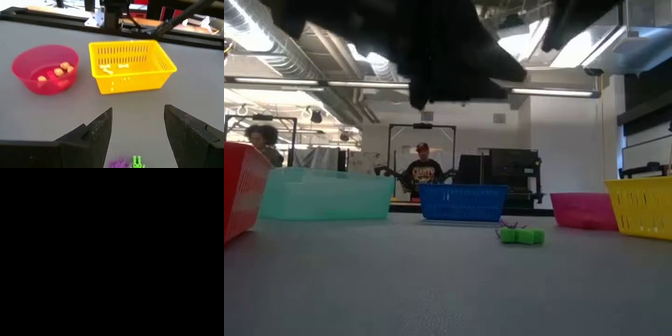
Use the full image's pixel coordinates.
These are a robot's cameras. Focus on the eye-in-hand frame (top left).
Which of the yellow tray located at (x=131, y=65) and the spot at pixel (x=209, y=130) is at the greater distance from the camera?
Answer:
the yellow tray located at (x=131, y=65)
Which of the spot at pixel (x=194, y=145) and the spot at pixel (x=152, y=146) is at the greater distance from the camera?
Answer:
the spot at pixel (x=152, y=146)
Which of the spot at pixel (x=177, y=158) and the spot at pixel (x=151, y=48) is at the greater distance from the camera?
Answer:
the spot at pixel (x=151, y=48)
